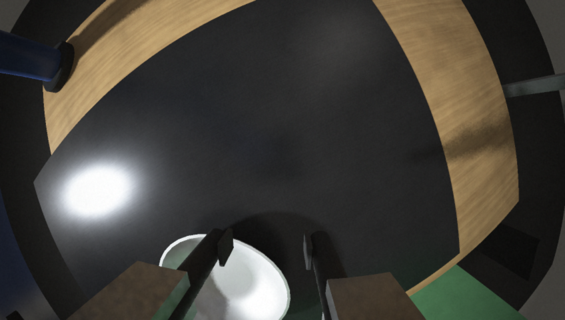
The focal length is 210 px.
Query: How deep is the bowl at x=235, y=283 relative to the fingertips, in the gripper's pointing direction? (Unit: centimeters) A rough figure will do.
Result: about 10cm
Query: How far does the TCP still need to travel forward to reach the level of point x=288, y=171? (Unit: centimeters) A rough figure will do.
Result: about 10cm
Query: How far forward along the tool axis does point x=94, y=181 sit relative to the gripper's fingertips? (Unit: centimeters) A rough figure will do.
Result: about 10cm
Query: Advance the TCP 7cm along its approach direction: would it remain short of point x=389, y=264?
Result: yes
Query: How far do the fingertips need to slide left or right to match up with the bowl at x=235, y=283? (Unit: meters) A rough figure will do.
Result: 0.05m left
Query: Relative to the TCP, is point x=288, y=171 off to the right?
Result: yes
